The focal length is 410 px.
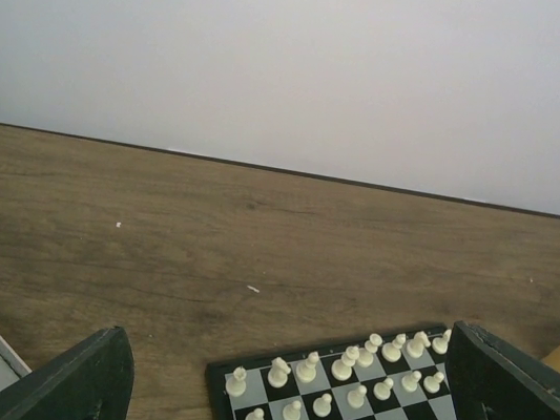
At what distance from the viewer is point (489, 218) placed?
705 millimetres

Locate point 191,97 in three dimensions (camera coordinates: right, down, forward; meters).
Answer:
(-0.131, -0.167, 0.609)

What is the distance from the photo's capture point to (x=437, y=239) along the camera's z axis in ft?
2.056

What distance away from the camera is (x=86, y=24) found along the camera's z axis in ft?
1.752

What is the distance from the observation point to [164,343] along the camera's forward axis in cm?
40.4

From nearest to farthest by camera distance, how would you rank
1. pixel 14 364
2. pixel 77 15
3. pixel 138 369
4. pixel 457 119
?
pixel 14 364, pixel 138 369, pixel 77 15, pixel 457 119

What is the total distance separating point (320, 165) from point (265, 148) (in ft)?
0.332

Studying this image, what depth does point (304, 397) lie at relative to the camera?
378mm

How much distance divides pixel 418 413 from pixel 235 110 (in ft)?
1.519

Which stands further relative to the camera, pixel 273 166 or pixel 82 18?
pixel 273 166

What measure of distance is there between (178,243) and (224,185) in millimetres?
135

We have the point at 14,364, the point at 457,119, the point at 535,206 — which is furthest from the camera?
the point at 535,206

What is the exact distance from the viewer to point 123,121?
62.9 cm

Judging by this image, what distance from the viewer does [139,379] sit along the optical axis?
1.222 ft

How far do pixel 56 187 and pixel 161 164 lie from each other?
143 mm

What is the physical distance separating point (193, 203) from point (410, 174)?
0.388m

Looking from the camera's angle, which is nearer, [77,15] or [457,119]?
[77,15]

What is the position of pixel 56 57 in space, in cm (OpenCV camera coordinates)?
(-30.7, -20.9, 56.0)

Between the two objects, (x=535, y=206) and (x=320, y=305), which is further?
(x=535, y=206)

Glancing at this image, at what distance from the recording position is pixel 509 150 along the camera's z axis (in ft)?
2.298

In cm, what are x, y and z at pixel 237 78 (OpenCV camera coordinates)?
(-6.1, -19.1, 59.3)

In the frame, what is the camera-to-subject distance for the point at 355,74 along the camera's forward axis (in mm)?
595

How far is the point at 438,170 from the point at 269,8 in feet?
1.319
